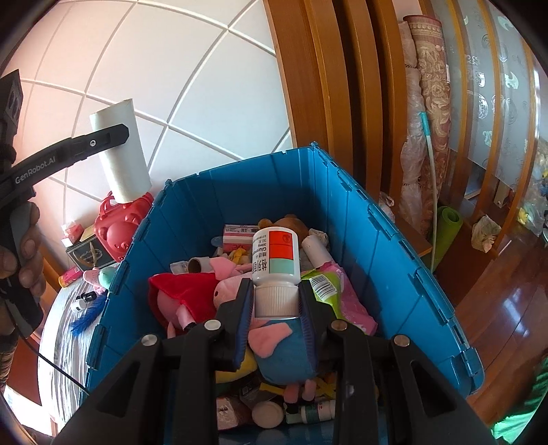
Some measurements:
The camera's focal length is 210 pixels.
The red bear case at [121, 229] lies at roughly 64.8 centimeters from the camera.
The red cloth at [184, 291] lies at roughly 25.0 centimeters from the camera.
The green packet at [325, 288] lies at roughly 26.5 centimeters from the camera.
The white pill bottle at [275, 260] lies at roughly 11.3 centimeters from the camera.
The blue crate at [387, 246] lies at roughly 23.1 centimeters from the camera.
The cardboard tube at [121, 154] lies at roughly 14.6 centimeters from the camera.
